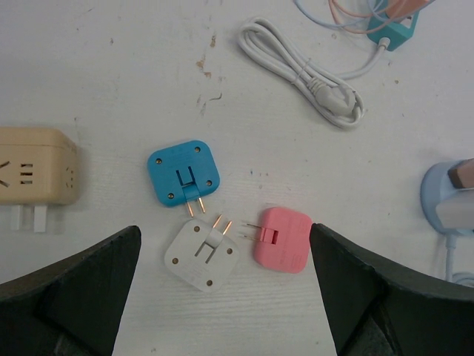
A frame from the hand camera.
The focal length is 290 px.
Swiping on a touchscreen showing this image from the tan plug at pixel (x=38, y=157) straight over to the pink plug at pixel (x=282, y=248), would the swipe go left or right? right
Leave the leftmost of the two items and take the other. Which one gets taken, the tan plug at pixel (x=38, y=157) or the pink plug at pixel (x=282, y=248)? the pink plug
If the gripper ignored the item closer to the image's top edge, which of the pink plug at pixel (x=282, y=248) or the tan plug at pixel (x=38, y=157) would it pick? the pink plug
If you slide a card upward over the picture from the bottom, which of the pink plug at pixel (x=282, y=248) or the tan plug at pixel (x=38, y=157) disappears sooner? the pink plug
